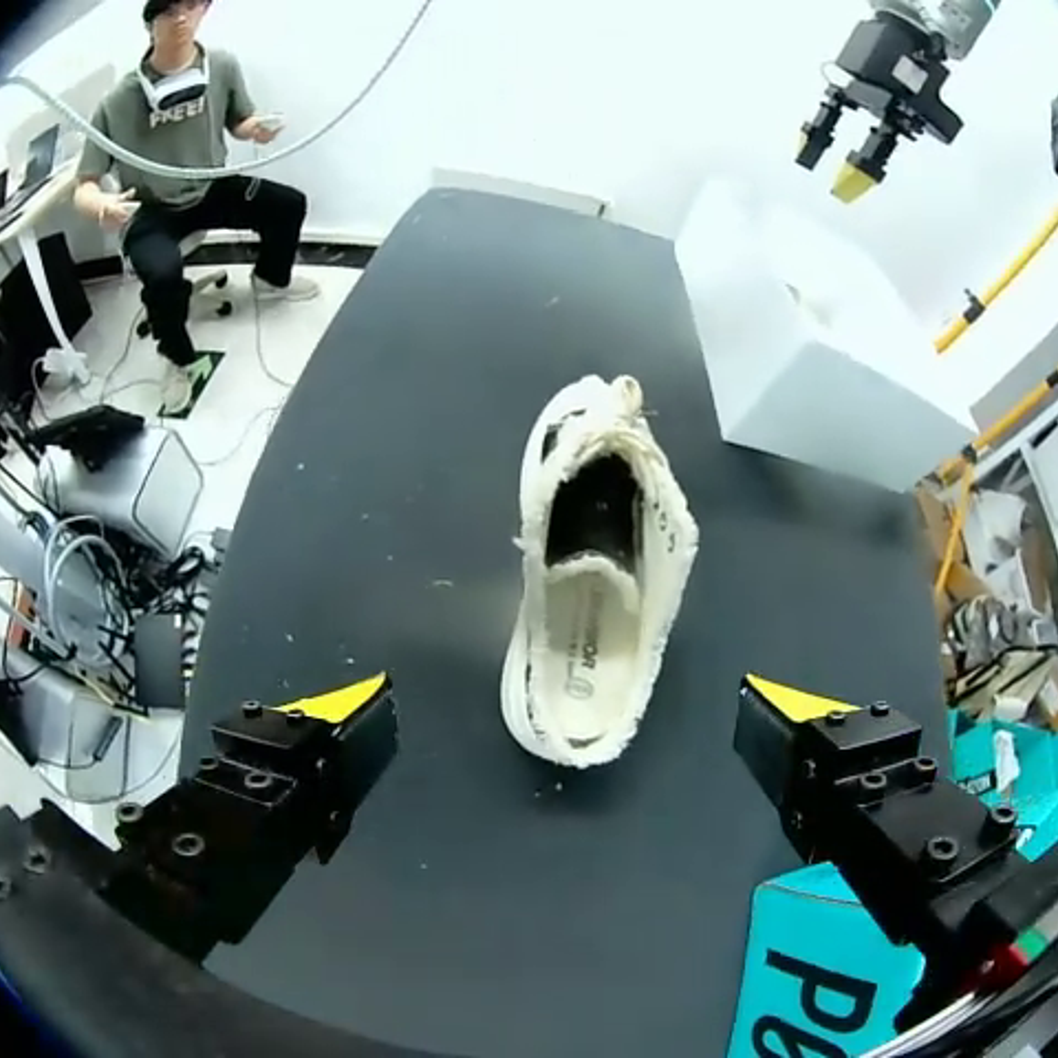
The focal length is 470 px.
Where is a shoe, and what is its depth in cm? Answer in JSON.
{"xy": [605, 541], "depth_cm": 25.7}
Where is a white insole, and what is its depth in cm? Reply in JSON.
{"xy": [591, 618], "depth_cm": 27.0}
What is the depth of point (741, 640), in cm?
32.9
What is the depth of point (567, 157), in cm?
113.1
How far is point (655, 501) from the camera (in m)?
0.262
